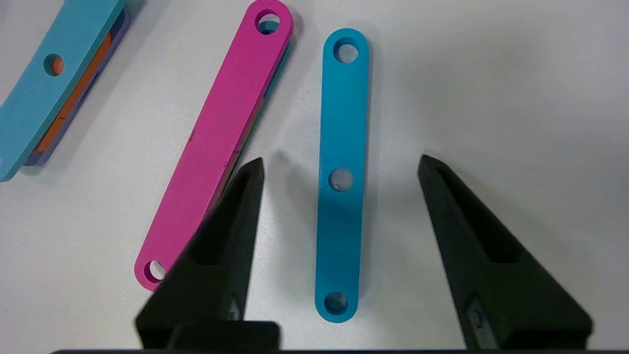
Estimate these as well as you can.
What's the distance to the blue strip at <346, 76> from the camera position?
A) 246 mm
B) 64 mm
C) 125 mm
C) 125 mm

What does the blue strip at <346, 76> measure lengthwise?
A) 117 mm
B) 213 mm
A) 117 mm

How wide does the hand have to open to take the blue strip at <346, 76> in millimeters?
18 mm

Could you estimate how far the pink plastic strip at <226, 119> is from the camera?
A) 127 mm
B) 385 mm
C) 221 mm
A) 127 mm

